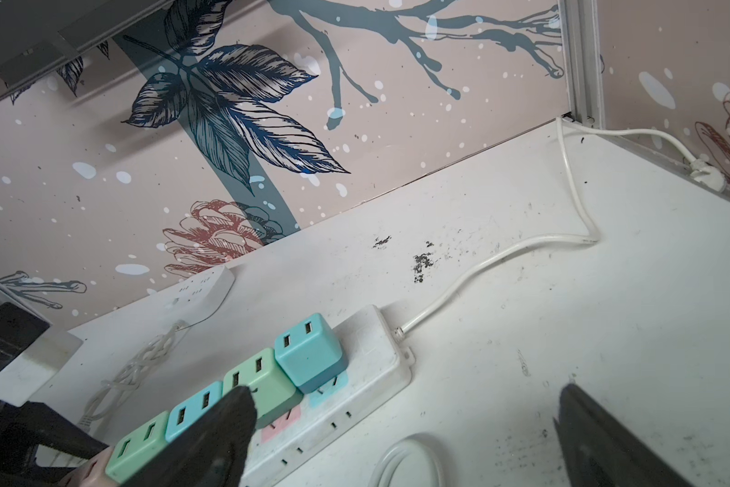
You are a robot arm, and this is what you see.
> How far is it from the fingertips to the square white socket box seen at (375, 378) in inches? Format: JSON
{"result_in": 6.3}
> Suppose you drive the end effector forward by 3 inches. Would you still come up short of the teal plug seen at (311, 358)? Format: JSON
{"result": true}
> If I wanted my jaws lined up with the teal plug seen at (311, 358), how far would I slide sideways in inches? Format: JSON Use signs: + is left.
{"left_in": 2.8}
